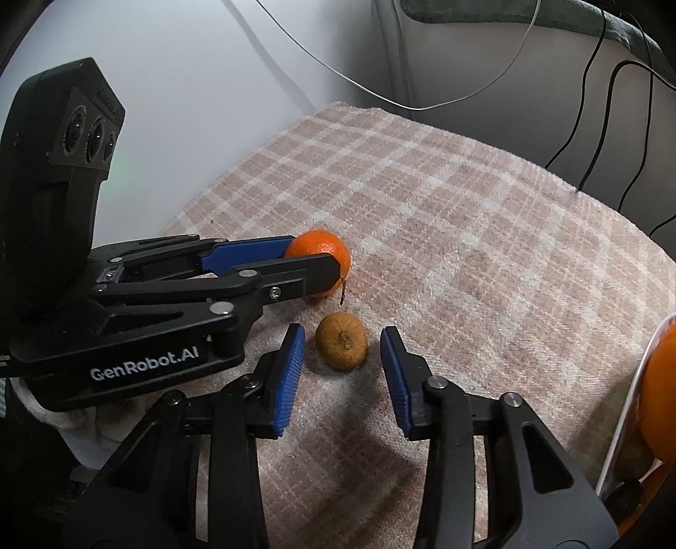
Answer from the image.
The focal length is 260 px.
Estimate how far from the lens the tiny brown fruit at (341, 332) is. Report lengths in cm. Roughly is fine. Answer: Somewhere near 12 cm.
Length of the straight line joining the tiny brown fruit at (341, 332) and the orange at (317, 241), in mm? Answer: Close to 50 mm.
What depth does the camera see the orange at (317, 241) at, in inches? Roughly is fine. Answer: I'd estimate 5 in.
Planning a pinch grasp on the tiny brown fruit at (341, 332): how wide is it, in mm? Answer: Probably around 24 mm.
